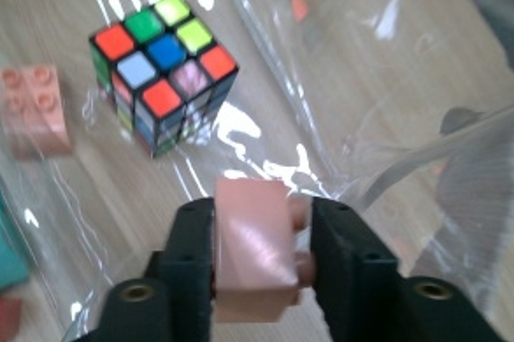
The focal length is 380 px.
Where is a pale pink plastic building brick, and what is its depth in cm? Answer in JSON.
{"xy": [34, 121], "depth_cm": 20.9}
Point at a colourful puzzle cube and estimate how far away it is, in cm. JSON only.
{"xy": [165, 69], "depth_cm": 19.1}
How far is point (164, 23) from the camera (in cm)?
19.6
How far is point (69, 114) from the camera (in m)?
0.233
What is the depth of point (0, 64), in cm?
23.0
